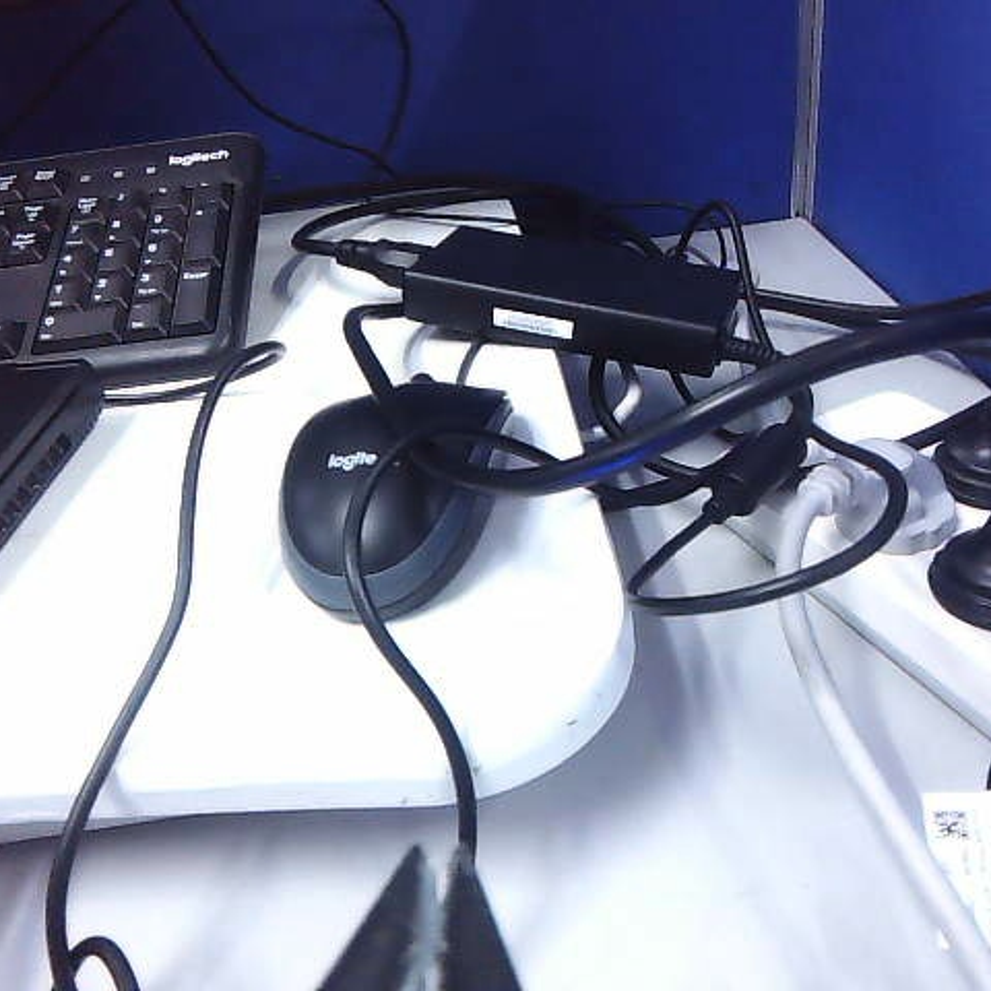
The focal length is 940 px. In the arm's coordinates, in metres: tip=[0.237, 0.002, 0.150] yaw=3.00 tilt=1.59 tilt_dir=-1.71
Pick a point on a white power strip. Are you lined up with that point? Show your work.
White power strip: pixel (985, 678)
Going straight down, the gripper lands: below the picture
Offset right in the picture ≈ 0.117 m
Offset up in the picture ≈ 0.133 m
Picture right, in the arm's axes = (cos(yaw), sin(yaw)) = (cos(3.00), sin(3.00)) = (-0.990, 0.141)
Picture up, in the arm's axes = (-sin(yaw), cos(yaw)) = (-0.141, -0.990)
Move = offset right × picture right + offset up × picture up = 0.117 × (-0.990, 0.141) + 0.133 × (-0.141, -0.990) = (-0.135, -0.115) m
Target = tip + move = (0.237, 0.002) + (-0.135, -0.115) = (0.102, -0.113) m
Length of the move = √((-0.135)² + (-0.115)²) = 0.177 m
Lined up (within 0.02 m)? 0.177 ≥ 0.02, so no
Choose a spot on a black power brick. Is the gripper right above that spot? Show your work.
Black power brick: pixel (564, 296)
Going straight down, the gripper lands: below the picture
Offset right in the picture ≈ 0.013 m
Offset up in the picture ≈ 0.292 m
Picture right, in the arm's axes = (cos(yaw), sin(yaw)) = (cos(3.00), sin(3.00)) = (-0.990, 0.141)
Picture up, in the arm's axes = (-sin(yaw), cos(yaw)) = (-0.141, -0.990)
Move = offset right × picture right + offset up × picture up = 0.013 × (-0.990, 0.141) + 0.292 × (-0.141, -0.990) = (-0.054, -0.287) m
Target = tip + move = (0.237, 0.002) + (-0.054, -0.287) = (0.183, -0.285) m
Length of the move = √((-0.054)² + (-0.287)²) = 0.292 m
Lined up (within 0.02 m)? 0.292 ≥ 0.02, so no
